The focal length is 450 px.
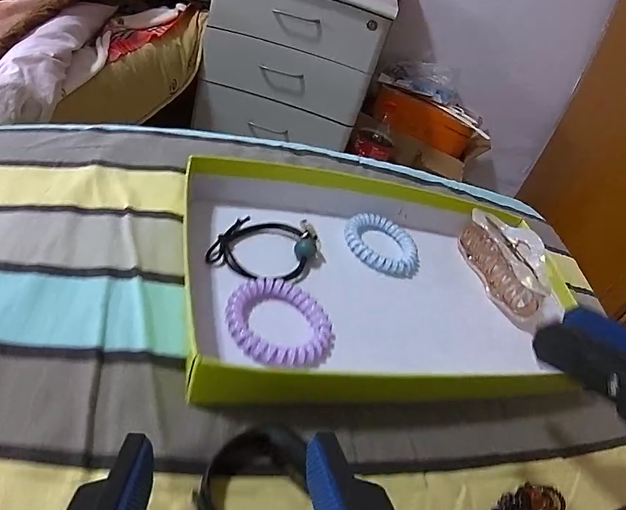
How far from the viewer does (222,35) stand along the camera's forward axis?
93.0 cm

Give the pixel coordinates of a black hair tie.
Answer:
(259, 250)

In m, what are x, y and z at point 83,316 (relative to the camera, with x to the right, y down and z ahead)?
(-0.111, 0.028, 0.194)

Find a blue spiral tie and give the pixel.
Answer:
[381,246]

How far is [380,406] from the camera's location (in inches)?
8.47

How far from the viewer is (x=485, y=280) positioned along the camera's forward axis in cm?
31.9

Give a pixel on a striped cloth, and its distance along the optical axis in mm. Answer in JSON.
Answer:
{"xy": [16, 295], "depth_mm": 189}

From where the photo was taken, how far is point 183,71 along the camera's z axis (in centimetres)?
93.2

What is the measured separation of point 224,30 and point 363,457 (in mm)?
974

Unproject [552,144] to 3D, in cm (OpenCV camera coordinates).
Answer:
(79.8, -38.7, 129.6)

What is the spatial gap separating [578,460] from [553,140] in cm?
132.4

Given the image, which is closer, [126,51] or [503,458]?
[503,458]

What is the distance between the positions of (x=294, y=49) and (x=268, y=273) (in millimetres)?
826

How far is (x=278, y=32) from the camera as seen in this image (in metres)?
0.911

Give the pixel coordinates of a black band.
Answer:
(245, 504)

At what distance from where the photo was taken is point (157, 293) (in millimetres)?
218

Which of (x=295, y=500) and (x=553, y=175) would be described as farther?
(x=553, y=175)

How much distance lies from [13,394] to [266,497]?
0.119 meters

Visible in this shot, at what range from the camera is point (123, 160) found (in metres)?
0.295

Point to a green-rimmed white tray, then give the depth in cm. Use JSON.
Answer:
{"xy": [365, 384], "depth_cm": 19.2}

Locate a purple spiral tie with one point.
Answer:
(279, 321)

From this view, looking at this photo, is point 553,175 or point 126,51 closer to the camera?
point 126,51

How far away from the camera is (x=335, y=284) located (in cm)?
26.5
